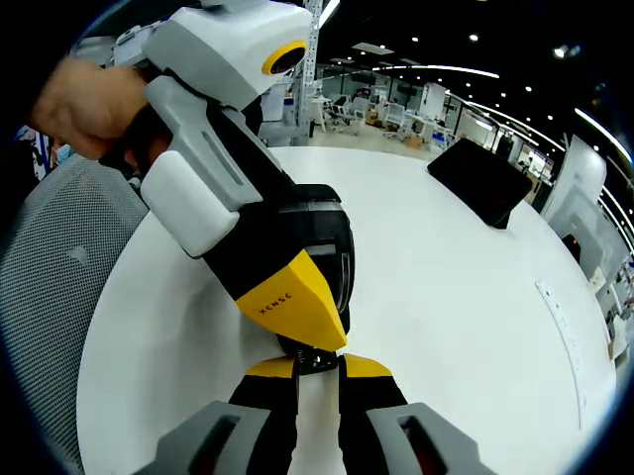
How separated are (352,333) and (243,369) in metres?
0.08

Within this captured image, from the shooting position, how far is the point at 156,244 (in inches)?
7.39

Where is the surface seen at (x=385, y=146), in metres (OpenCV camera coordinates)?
(1.074, -1.680, 2.946)

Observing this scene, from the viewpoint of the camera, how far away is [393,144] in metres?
3.15

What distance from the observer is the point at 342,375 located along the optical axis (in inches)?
3.39

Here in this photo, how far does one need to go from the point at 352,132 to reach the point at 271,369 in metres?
3.98

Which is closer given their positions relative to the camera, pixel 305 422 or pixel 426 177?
pixel 305 422

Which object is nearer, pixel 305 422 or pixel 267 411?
pixel 267 411

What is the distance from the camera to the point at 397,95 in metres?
3.94

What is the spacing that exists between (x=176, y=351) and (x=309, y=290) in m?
0.13

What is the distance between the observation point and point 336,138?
3060 mm

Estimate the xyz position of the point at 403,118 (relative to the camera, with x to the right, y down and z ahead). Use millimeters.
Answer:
(1647, -2593, 3235)

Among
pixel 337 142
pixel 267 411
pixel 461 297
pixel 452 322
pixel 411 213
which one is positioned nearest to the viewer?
pixel 267 411

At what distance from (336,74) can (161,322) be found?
5.83 meters

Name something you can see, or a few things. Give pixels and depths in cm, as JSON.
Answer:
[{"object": "blade hook", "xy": [314, 357], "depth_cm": 11.7}]

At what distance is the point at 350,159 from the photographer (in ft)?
1.34

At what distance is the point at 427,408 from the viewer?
5.0cm

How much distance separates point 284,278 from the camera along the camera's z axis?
2.59 inches
